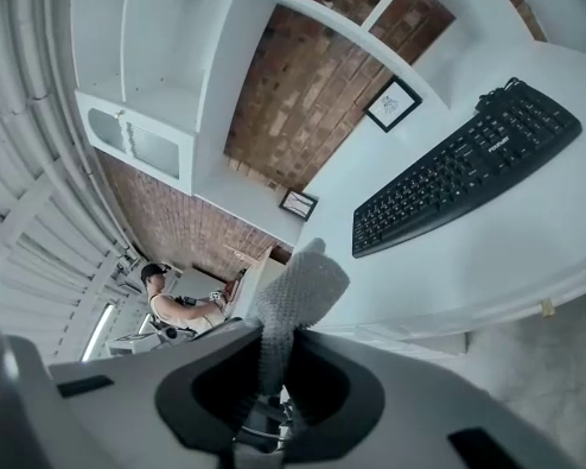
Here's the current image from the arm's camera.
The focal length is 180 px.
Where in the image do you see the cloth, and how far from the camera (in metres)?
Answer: (300, 295), 0.10 meters
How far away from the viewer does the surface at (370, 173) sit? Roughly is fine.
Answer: Estimated at 0.51 meters.
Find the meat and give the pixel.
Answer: I don't see any meat in this image.
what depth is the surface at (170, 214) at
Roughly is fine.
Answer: It's about 1.49 meters away.
